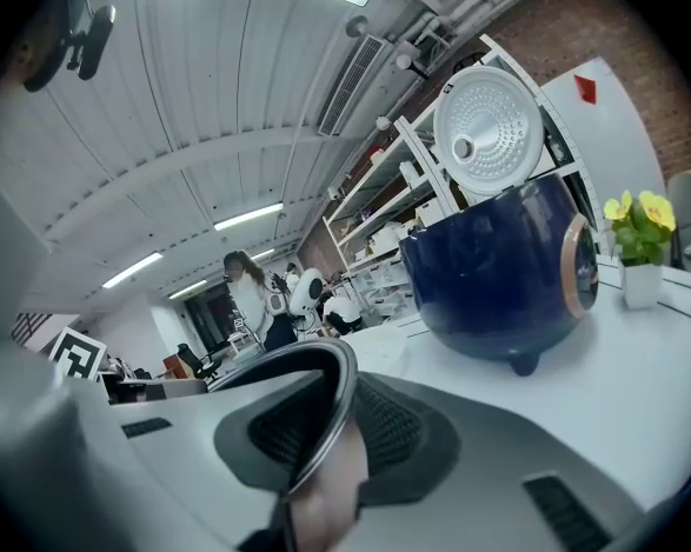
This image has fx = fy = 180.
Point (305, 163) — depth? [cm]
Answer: Around 259cm.
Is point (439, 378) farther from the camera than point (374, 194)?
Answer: No.
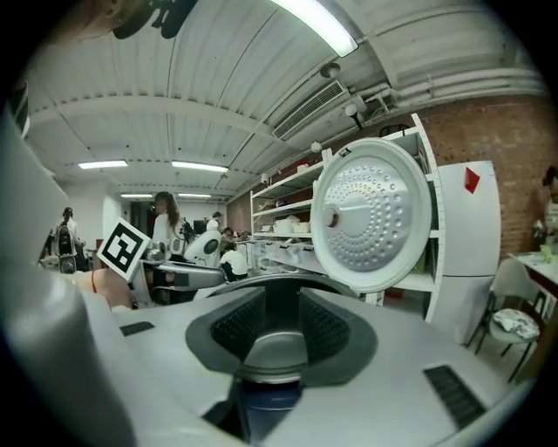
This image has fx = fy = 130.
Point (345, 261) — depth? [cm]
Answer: Around 24cm.
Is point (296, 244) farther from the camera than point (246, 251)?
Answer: No.
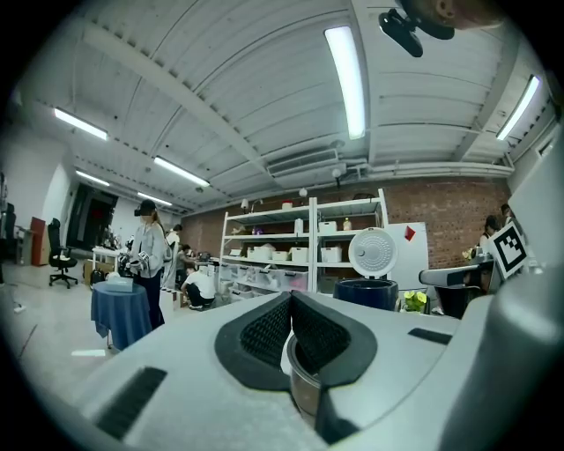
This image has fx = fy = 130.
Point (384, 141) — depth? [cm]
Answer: Around 164cm.
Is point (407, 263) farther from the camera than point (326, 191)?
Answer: No.
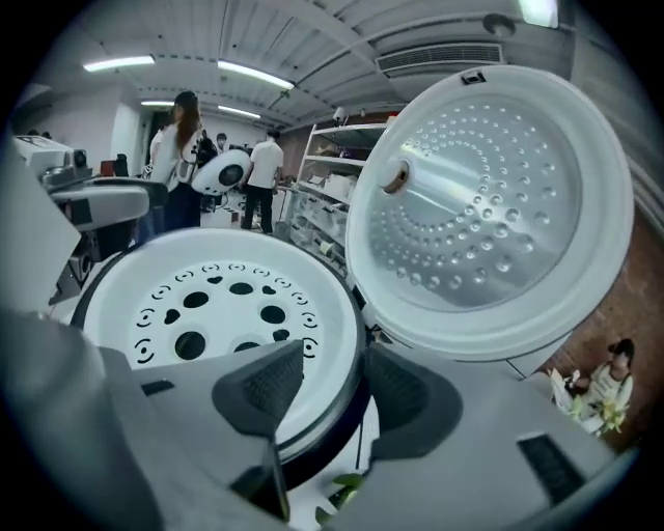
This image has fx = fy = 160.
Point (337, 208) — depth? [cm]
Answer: Around 164cm.
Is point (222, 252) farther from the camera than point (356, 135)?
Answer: No.
